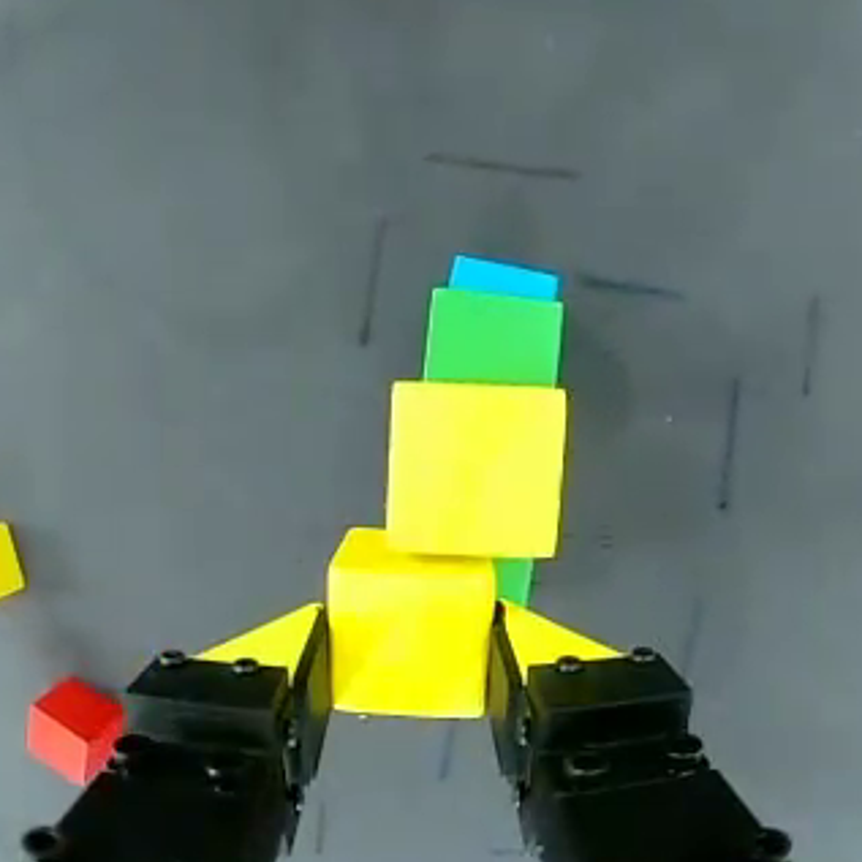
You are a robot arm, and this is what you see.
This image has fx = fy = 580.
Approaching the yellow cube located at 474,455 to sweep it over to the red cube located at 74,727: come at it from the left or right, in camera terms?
right
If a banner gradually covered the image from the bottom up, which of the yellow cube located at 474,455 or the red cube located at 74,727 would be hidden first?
the red cube
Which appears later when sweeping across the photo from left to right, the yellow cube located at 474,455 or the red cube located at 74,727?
the yellow cube
